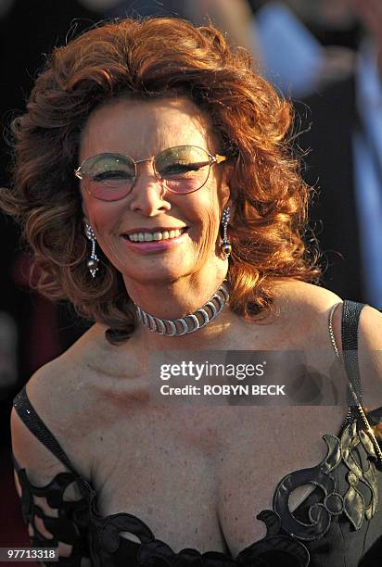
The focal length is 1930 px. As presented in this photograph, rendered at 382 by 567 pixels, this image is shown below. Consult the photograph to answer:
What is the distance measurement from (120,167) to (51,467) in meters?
0.88

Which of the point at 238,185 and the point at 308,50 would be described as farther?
the point at 308,50

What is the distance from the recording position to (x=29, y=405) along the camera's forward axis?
4840 mm

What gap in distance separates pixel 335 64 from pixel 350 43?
9 centimetres

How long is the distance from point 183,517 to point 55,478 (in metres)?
0.45

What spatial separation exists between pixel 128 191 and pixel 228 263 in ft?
1.56

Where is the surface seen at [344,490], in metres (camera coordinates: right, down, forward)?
(0.33, 0.44, 4.15)

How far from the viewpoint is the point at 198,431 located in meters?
4.53

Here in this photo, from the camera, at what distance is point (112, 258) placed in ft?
14.6

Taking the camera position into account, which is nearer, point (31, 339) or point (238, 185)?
point (238, 185)

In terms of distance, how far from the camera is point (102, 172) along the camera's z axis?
14.1 ft

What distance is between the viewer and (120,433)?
4.68m

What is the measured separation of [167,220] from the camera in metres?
4.19

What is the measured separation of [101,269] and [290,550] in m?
1.10

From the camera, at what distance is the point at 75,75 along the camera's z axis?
434 cm

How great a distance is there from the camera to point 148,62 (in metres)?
4.23

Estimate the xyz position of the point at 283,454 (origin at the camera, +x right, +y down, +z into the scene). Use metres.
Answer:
(0.21, 0.38, 4.30)

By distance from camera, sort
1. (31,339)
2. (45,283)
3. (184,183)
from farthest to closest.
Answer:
(31,339) → (45,283) → (184,183)

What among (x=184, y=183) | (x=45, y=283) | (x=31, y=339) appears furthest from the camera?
(x=31, y=339)

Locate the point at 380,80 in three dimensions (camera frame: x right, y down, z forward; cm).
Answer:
(63, -67, 640)

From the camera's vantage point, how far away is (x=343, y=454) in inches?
165

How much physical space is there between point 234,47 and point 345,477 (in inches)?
48.9

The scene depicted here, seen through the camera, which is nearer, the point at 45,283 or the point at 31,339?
the point at 45,283
